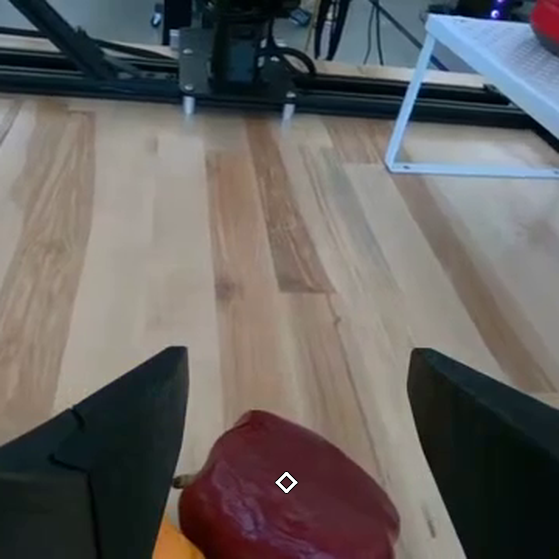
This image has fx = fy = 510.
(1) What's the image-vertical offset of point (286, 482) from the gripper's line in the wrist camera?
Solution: Down 8 cm.
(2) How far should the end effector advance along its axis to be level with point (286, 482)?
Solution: ~5 cm.
